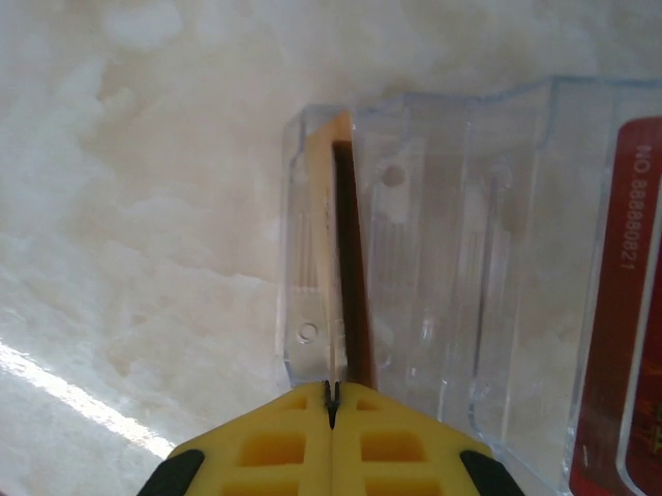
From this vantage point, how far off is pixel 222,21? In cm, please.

14.1 centimetres.

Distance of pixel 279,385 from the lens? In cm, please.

16.2 centimetres.

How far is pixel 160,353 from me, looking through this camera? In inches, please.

6.1 inches.

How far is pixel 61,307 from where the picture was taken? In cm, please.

14.9 centimetres.

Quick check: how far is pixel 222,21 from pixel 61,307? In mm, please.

119 millimetres.

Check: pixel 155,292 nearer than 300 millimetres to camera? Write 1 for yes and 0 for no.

1

